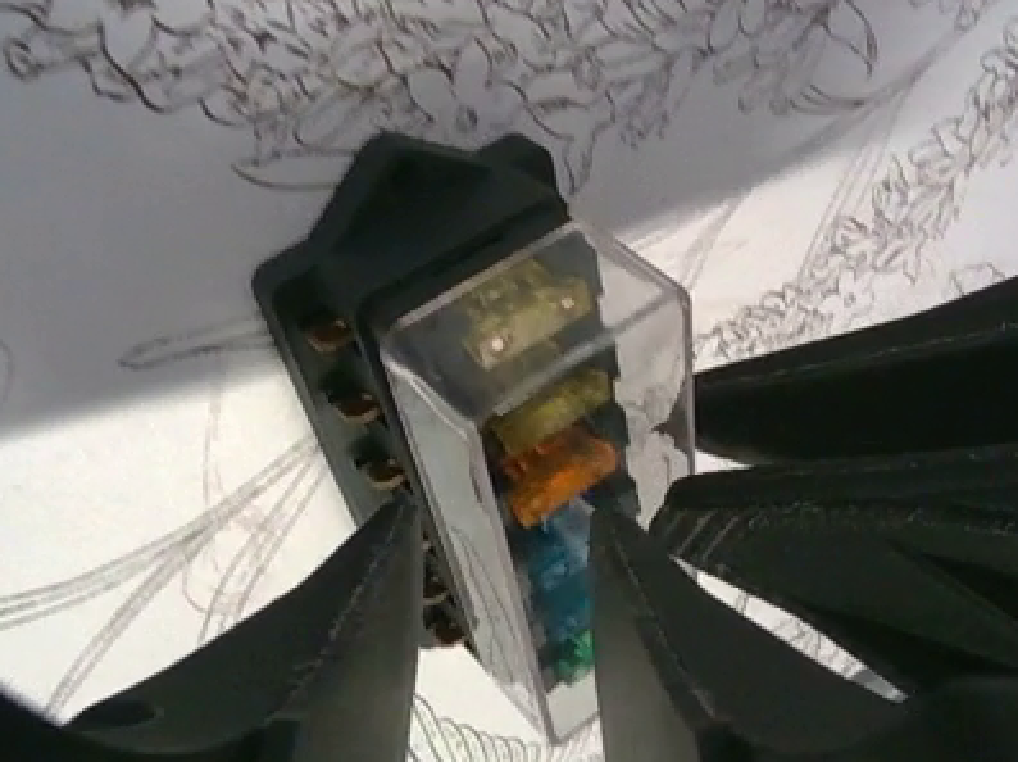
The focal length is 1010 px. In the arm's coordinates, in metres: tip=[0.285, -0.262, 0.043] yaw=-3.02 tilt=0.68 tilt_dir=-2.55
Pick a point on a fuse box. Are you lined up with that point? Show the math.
Fuse box: pixel (488, 357)
Going straight down, the gripper lands at: (468, 523)
Error right in the picture ≈ 0.004 m
Error up in the picture ≈ 0.028 m
Picture right, in the arm's axes = (cos(yaw), sin(yaw)) = (cos(-3.02), sin(-3.02)) = (-0.993, -0.121)
Picture up, in the arm's axes = (-sin(yaw), cos(yaw)) = (0.121, -0.993)
Move = error right × picture right + error up × picture up = 0.004 × (-0.993, -0.121) + 0.028 × (0.121, -0.993) = (-0.001, -0.028) m
Target = tip + move = (0.285, -0.262) + (-0.001, -0.028) = (0.284, -0.290) m
Length of the move = √((-0.001)² + (-0.028)²) = 0.028 m
Lined up (within 0.02 m)? 0.028 ≥ 0.02, so no
